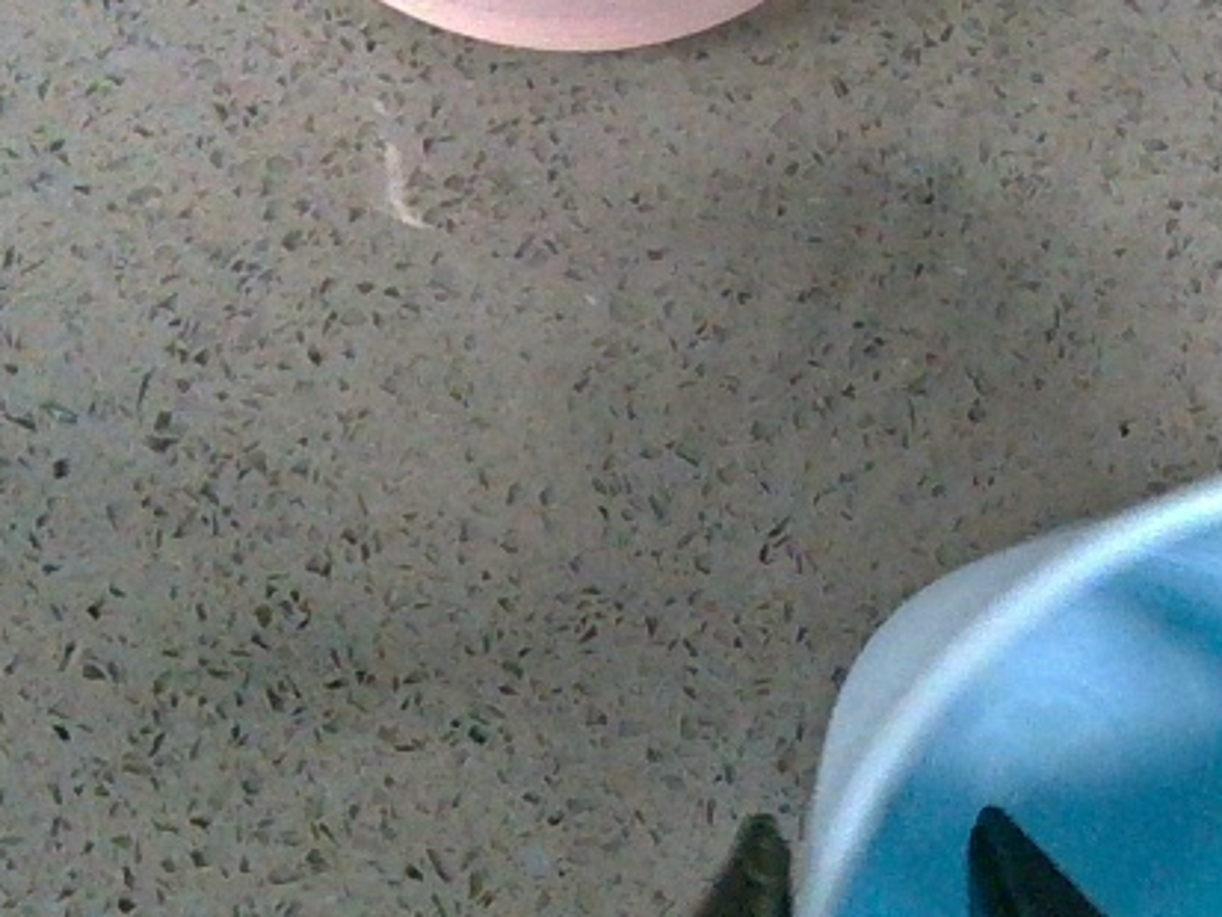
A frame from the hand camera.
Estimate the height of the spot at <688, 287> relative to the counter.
about 0.0 centimeters

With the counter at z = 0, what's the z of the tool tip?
about 5.4 centimeters

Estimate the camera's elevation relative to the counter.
about 15.5 centimeters

